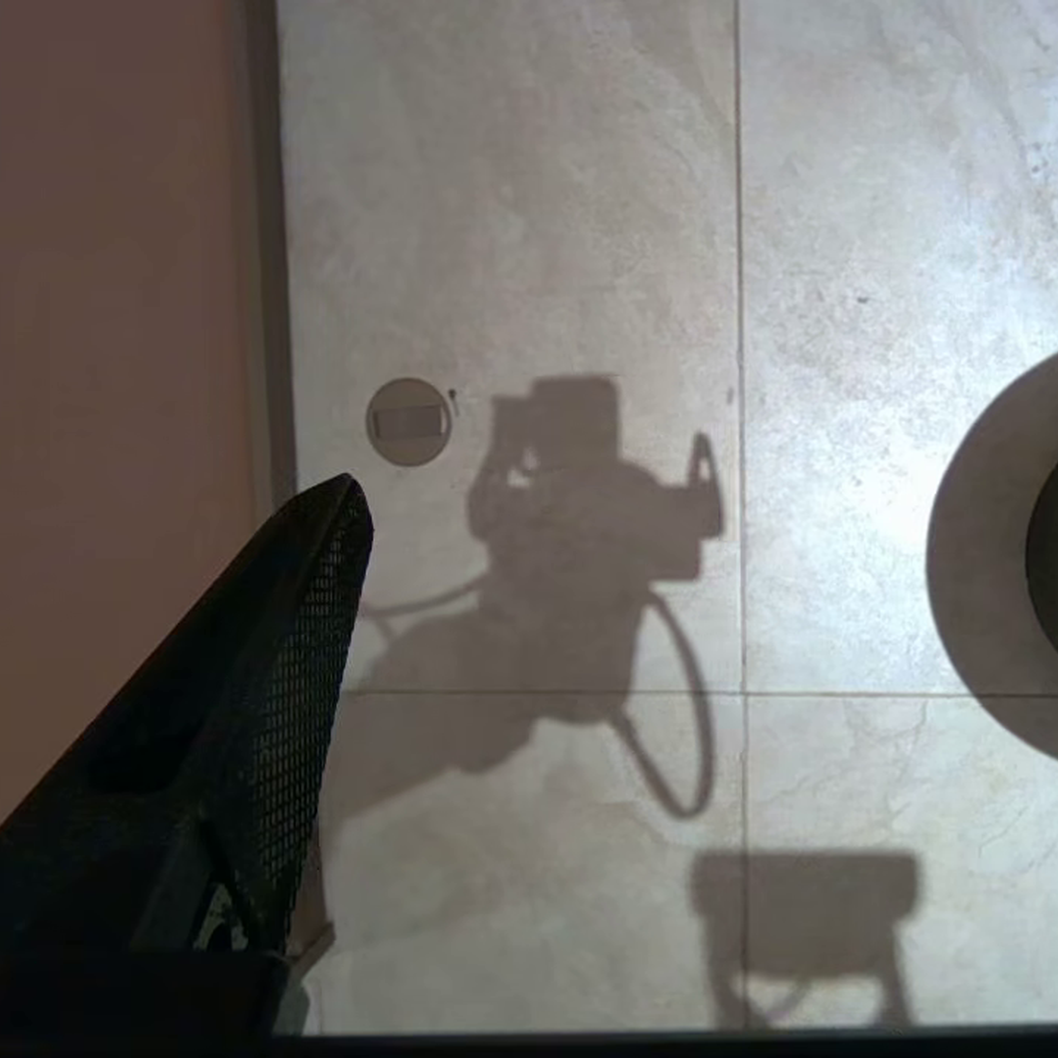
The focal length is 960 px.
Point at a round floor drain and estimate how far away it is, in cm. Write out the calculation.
Position in the image: (409, 416)
Edge pixels: (378, 452), (439, 391)
Size in the image = √((439 - 378)² + (452 - 391)²) = 86 px
Physical size ≈ 5.8 cm
Depth = focal length × physical size / size in the image = 960 × 5.8 / 86 = 64.7 cm
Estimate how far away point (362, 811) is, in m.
0.667
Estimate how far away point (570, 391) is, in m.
0.625
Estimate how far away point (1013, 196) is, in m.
0.581
